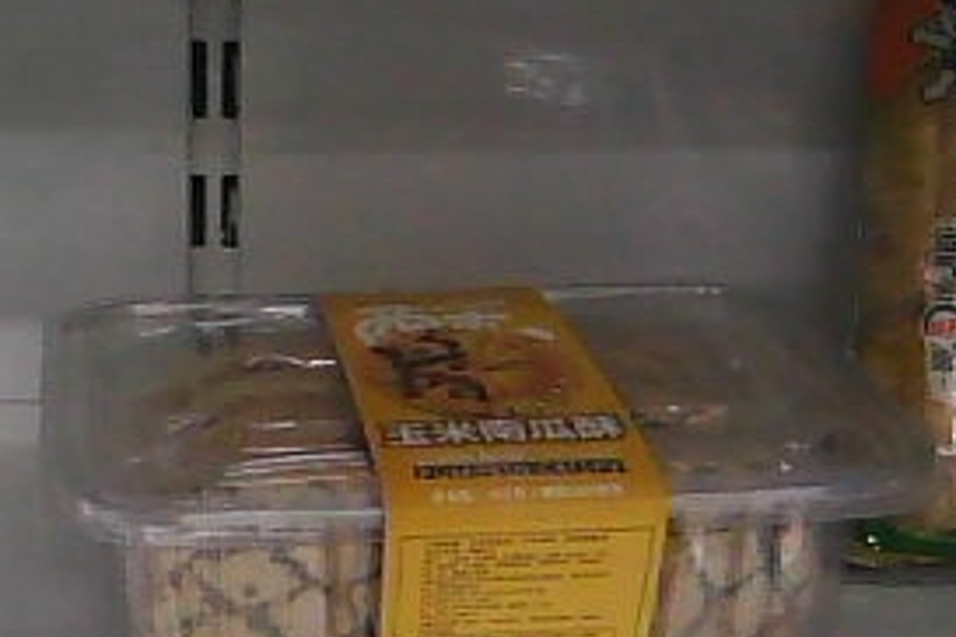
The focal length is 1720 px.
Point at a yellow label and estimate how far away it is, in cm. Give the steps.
Pixel: (527, 495)
Edges: (387, 530), (667, 485)
Apparent span = √((667 - 387)² + (530 - 485)²) = 284 px
True span ≈ 7.2 cm
Depth = focal length · true span / apparent span = 1720 · 7.2 / 284 = 43.6 cm
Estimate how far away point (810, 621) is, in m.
0.485
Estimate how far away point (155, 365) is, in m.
0.520
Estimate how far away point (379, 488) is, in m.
0.437
